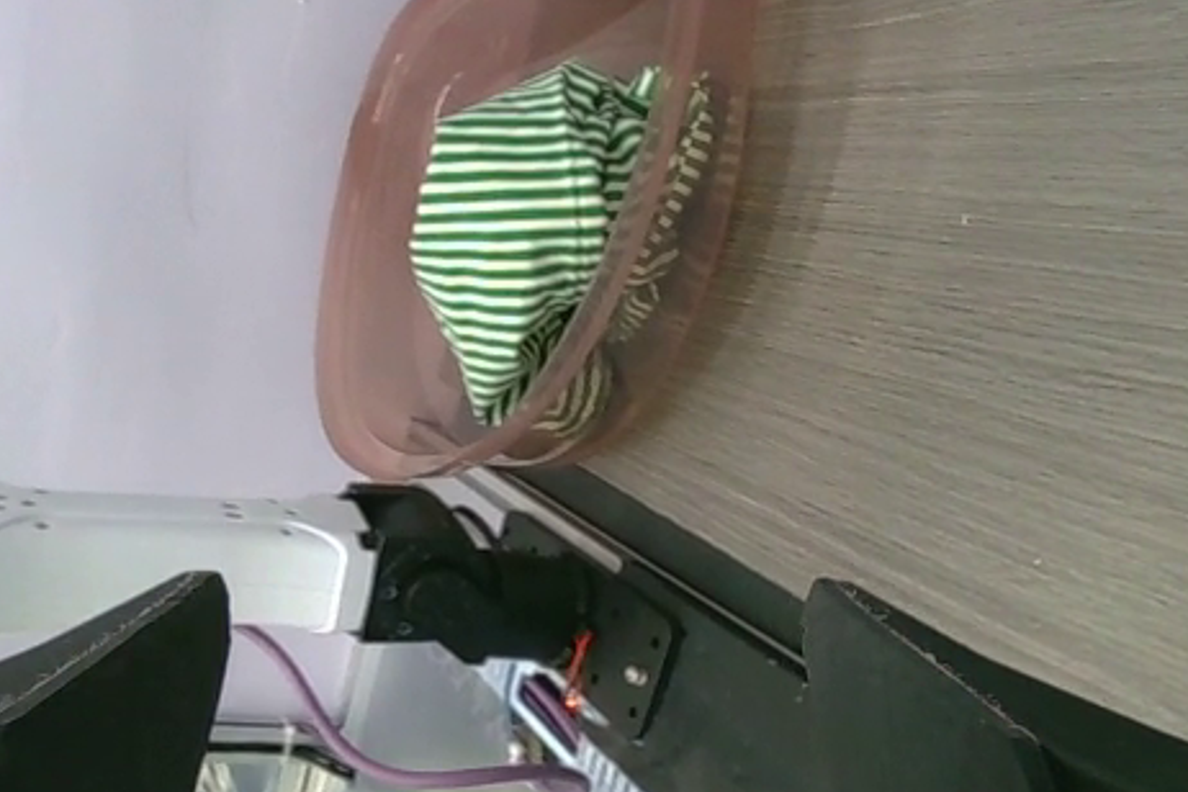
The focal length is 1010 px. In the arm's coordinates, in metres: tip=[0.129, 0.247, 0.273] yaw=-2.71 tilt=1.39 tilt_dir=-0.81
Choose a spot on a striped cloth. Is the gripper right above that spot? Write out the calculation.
Striped cloth: pixel (533, 165)
Going straight down, the gripper lands: right of the image
Offset right in the image ~ -0.224 m
Offset up in the image ~ 0.265 m
Image right, in the arm's axes = (cos(yaw), sin(yaw)) = (cos(-2.71), sin(-2.71)) = (-0.908, -0.418)
Image up, in the arm's axes = (-sin(yaw), cos(yaw)) = (0.418, -0.908)
Move = offset right * image right + offset up * image up = -0.224 * (-0.908, -0.418) + 0.265 * (0.418, -0.908) = (0.314, -0.147) m
Target = tip + move = (0.129, 0.247) + (0.314, -0.147) = (0.443, 0.100) m
Distance to move = sqrt(0.314**2 + (-0.147)**2) = 0.347 m
Lined up (within 0.02 m)? 0.347 >= 0.02, so no
